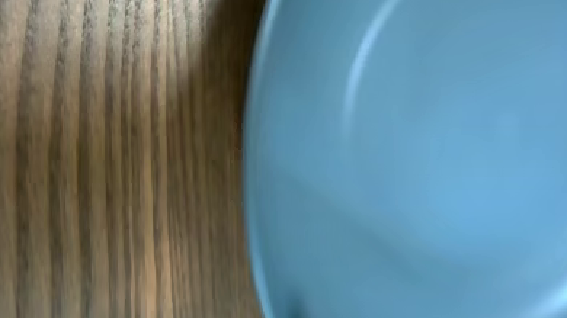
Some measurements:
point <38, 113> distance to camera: 11.0 cm
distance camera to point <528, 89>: 14.6 cm
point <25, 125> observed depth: 11.0 cm
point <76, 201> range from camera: 11.7 cm
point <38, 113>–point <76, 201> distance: 2.3 cm
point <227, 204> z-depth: 13.0 cm
